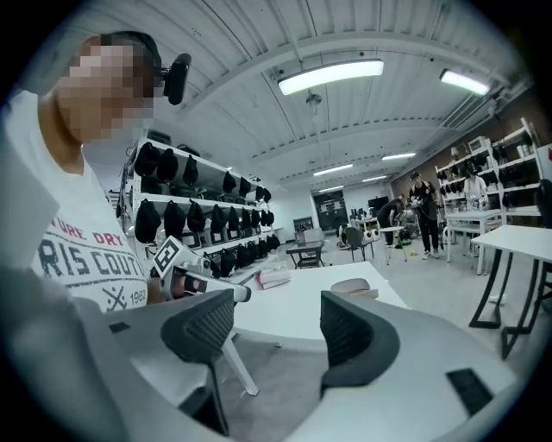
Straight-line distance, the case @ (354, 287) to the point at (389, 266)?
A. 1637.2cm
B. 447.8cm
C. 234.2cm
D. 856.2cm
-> C. 234.2cm
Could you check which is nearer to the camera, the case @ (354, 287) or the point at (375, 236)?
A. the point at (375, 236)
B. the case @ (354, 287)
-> B. the case @ (354, 287)
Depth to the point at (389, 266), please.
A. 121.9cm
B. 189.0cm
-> B. 189.0cm
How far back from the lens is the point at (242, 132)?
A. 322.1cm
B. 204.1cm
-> B. 204.1cm
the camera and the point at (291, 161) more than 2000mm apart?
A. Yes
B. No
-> A. Yes
